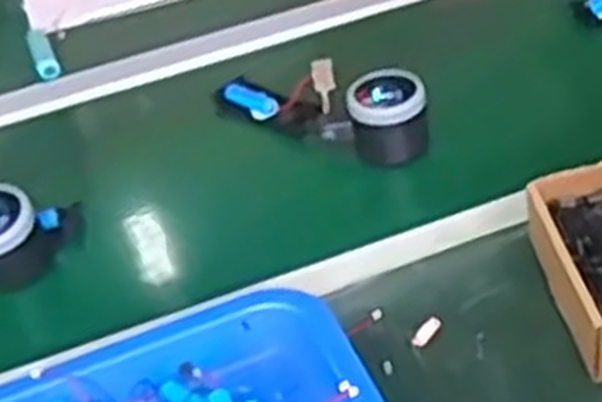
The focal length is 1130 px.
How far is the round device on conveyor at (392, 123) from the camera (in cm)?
85.4
